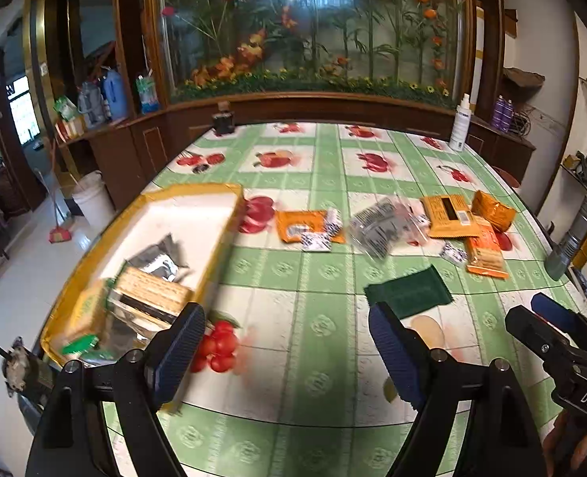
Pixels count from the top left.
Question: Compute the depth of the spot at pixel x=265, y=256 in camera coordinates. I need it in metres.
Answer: 0.290

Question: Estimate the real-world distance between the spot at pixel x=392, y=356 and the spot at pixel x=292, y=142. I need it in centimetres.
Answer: 54.5

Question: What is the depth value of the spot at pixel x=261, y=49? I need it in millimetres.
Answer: 1004

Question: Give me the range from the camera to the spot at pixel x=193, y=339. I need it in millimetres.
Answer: 93

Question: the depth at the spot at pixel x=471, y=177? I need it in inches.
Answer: 17.7

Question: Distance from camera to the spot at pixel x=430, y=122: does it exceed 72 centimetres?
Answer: Yep.

